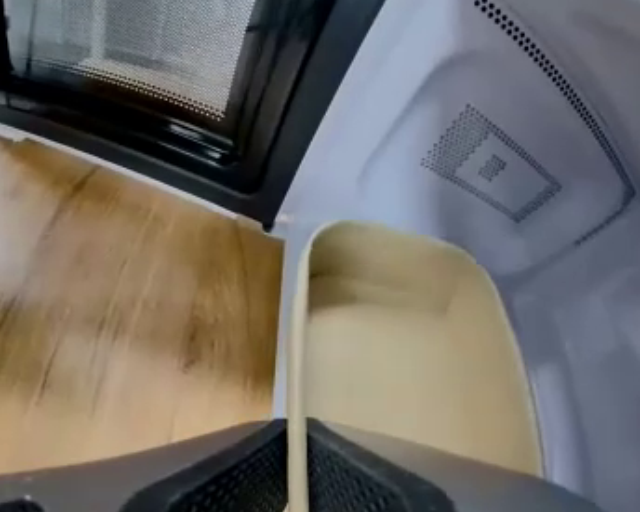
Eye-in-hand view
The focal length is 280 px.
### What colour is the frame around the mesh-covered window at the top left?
The frame is black.

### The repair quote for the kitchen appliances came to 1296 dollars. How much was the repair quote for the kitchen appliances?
The repair quote was 1296 dollars.

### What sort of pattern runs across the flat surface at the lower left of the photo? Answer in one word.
Woodgrain

### How much further from the camera does the spot at pixel <222, 192> appear to be than the shallow cream container at <419, 358>, in centimetres? Tell me briefly.
The gap is 5.7 cm.

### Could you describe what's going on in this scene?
A gripper is holding the rim of a shallow cream tray that sits partly inside what looks like an open microwave. The microwave's pale interior has groups of small perforations, and its dark door hangs open over a wooden-looking surface.

### For this image, determine the depth of the spot at pixel <120, 360>. Answer in centimetres. Tell me briefly.
The depth is 14.0 cm.

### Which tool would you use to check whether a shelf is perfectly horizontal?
A spirit level

